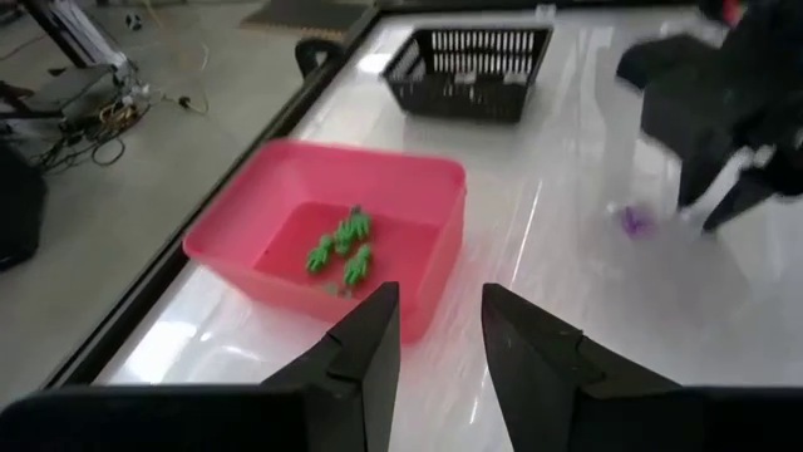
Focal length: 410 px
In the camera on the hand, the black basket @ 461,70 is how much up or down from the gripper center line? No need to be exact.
It's 0.07 metres up.
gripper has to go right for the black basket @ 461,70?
Yes.
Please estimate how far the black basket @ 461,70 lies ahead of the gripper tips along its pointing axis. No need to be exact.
That'd be 0.41 metres.
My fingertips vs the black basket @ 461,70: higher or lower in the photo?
In the photo, the fingertips appear lower than the black basket @ 461,70.
